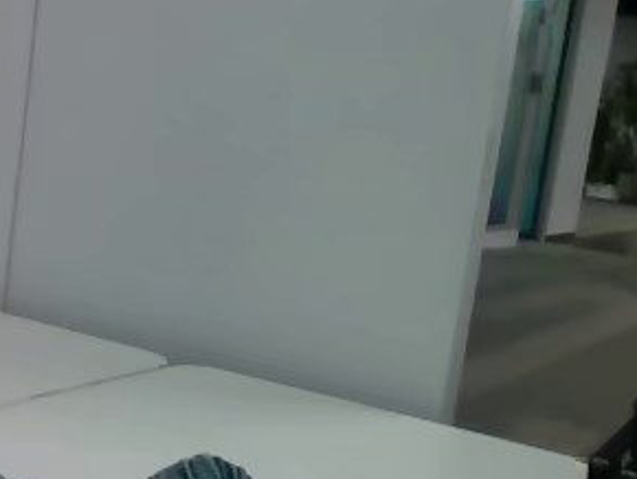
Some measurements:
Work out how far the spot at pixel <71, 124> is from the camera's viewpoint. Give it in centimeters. 108.4 cm
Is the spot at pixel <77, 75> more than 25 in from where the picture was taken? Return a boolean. true
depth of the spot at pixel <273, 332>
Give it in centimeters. 102.3 cm
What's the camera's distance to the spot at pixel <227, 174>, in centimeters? 103.0 cm
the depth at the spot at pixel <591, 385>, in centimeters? 395.4 cm
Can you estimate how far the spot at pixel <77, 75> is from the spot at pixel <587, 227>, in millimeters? 5158 mm
